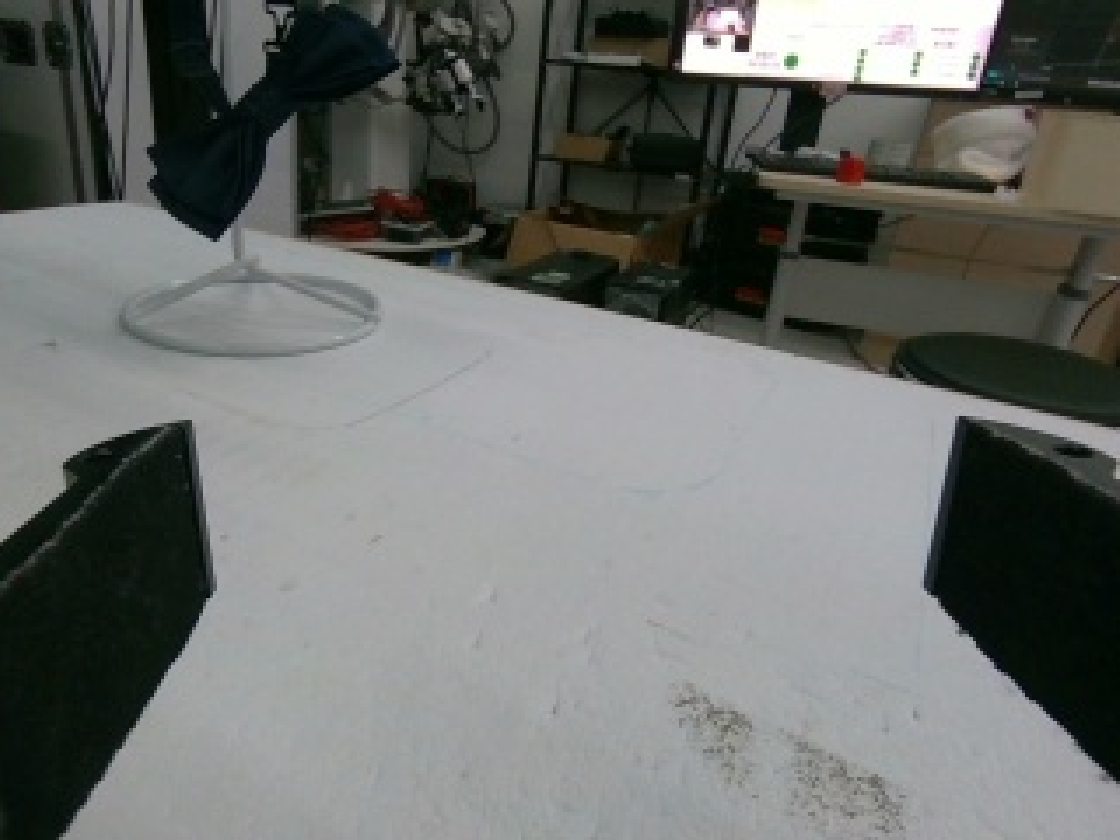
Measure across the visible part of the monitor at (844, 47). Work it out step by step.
Physical size ≈ 58.2 cm
Endpoints: (677, 47), (988, 47)
Size in the image = 988 - 677 = 311 px
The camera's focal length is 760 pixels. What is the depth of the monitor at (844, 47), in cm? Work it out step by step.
Distance = focal length · physical size / size in the image = 760 · 58.2 / 311 = 142.2 cm
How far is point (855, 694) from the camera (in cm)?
18.8
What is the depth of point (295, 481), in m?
0.26
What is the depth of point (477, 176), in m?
3.34
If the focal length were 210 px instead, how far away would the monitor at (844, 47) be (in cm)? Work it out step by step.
Distance = focal length · physical size / size in the image = 210 · 58.2 / 311 = 39.3 cm
